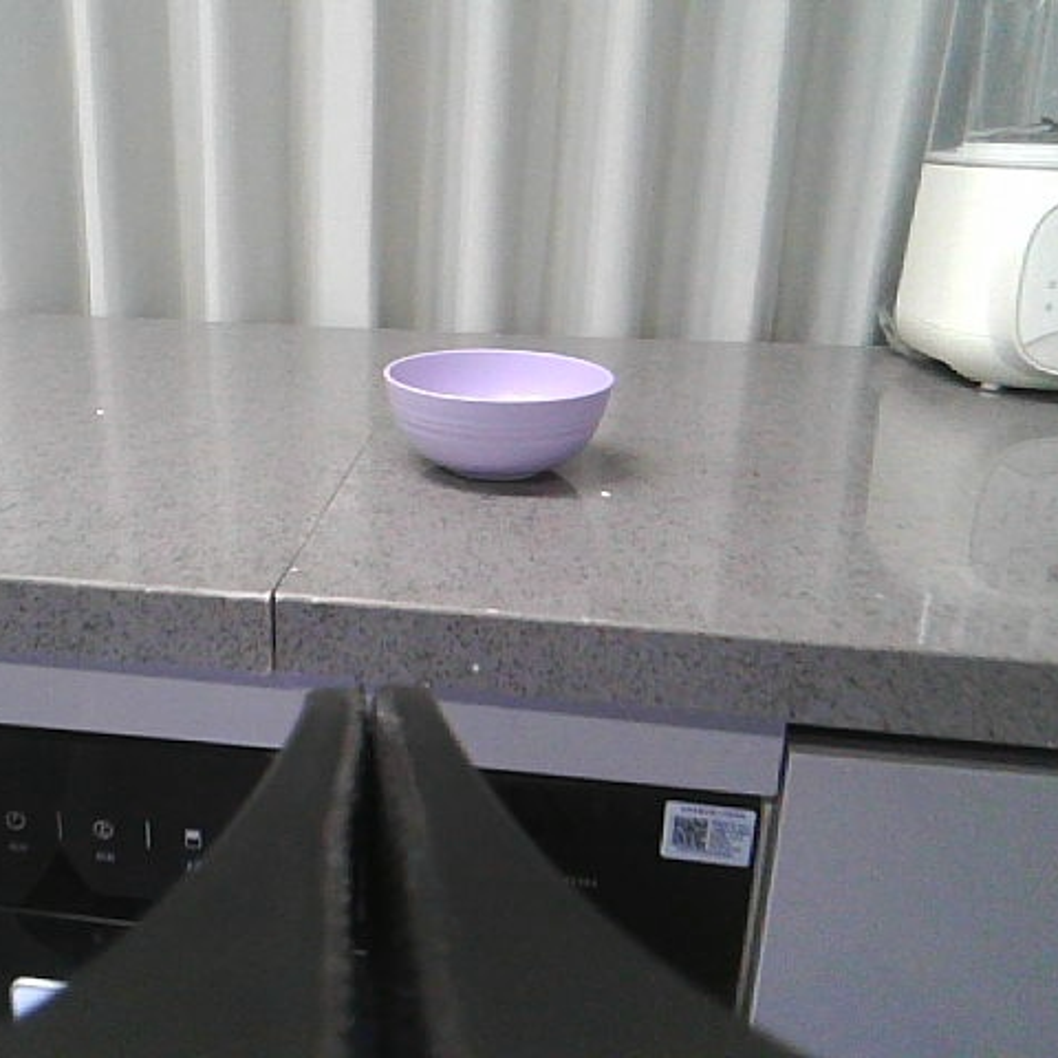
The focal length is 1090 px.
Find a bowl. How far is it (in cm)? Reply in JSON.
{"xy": [488, 413], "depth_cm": 58.2}
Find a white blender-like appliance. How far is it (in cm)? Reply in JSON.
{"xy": [986, 296], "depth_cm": 81.2}
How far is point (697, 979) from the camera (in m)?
0.525
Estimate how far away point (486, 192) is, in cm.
103.2
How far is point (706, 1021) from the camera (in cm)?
6.2
